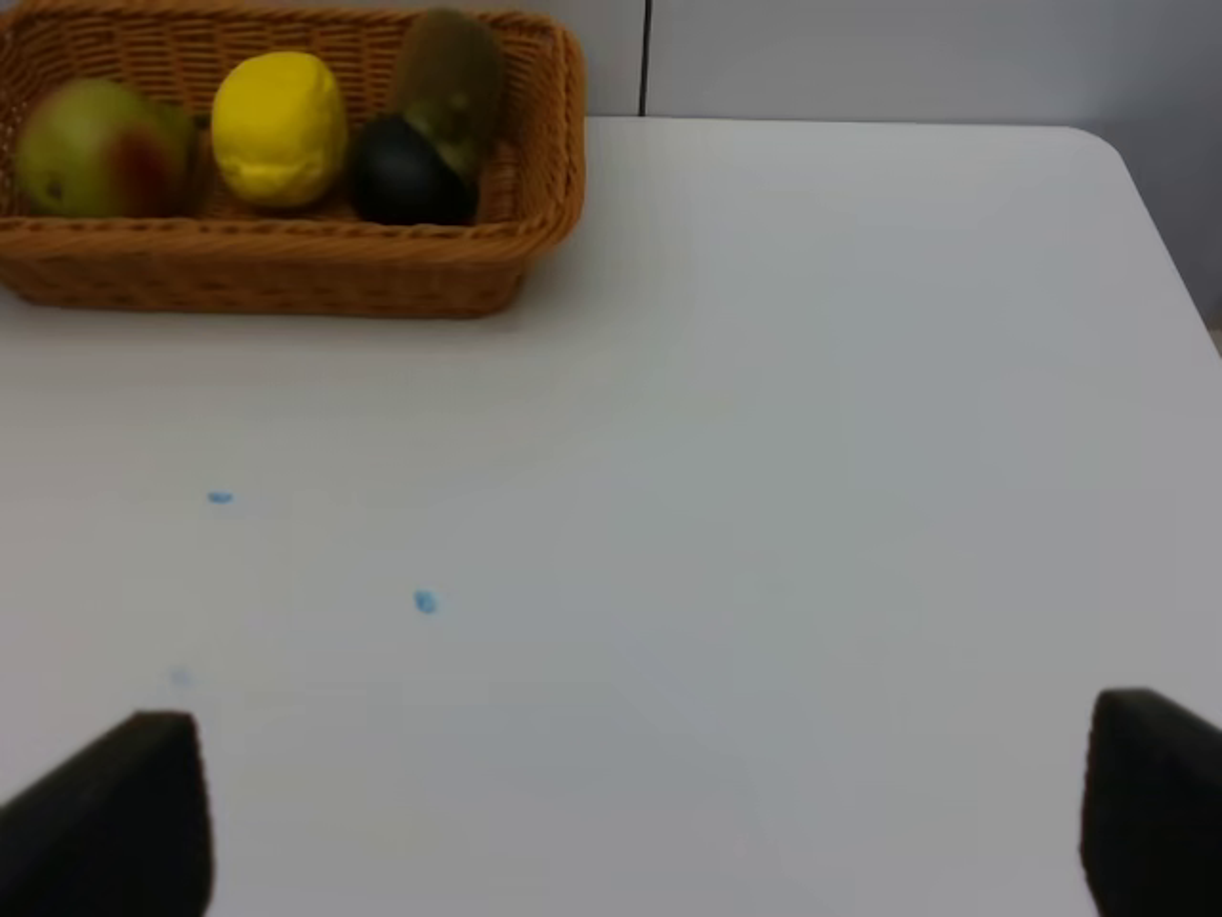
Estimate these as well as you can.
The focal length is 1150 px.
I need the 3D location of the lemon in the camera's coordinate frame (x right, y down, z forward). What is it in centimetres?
(-15.5, -16.4, 53.8)
